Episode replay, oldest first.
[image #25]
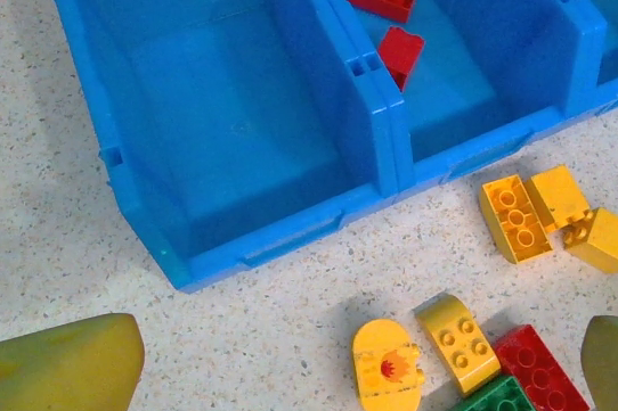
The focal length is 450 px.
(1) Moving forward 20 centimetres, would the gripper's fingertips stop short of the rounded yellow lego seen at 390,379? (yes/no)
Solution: No
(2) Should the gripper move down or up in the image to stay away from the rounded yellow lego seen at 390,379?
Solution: up
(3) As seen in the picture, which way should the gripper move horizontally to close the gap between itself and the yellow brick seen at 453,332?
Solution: right
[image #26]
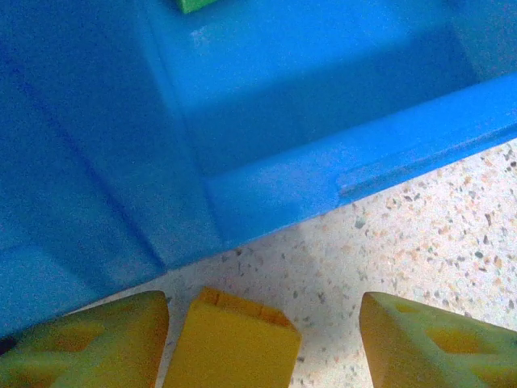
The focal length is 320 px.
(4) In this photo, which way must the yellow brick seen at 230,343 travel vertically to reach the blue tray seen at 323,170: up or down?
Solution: up
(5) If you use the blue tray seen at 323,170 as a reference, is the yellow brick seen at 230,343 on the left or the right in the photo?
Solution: left
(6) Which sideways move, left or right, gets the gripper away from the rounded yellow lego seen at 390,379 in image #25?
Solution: left
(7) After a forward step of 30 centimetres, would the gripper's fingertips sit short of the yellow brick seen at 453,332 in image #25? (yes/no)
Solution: No
